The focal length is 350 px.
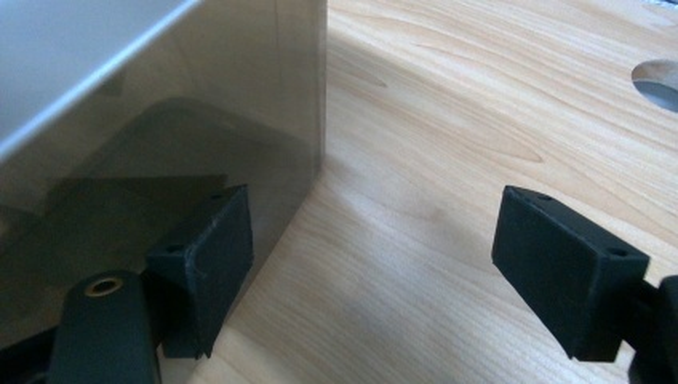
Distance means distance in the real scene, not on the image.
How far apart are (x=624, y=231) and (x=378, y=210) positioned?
4.46 inches

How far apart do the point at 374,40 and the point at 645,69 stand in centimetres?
17.4

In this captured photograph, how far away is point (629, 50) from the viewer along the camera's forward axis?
0.743ft

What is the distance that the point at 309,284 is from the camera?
0.151m

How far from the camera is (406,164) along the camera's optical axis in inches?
7.23

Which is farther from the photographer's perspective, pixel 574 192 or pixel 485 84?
pixel 485 84

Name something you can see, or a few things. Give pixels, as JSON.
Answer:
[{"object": "box wall", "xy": [162, 104]}]

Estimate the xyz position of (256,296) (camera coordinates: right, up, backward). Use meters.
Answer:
(-0.035, -0.045, -0.149)

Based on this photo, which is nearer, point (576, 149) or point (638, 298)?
point (638, 298)

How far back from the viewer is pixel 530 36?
0.781 ft

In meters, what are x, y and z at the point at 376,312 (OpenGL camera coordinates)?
(0.016, -0.050, -0.144)

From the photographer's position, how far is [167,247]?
6.8cm

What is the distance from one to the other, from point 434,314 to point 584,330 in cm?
7.6

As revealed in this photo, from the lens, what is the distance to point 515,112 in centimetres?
20.1

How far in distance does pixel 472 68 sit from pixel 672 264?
0.145 m

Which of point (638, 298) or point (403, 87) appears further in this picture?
point (403, 87)

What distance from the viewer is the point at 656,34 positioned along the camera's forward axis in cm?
23.4

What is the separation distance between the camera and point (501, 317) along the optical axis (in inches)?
5.53
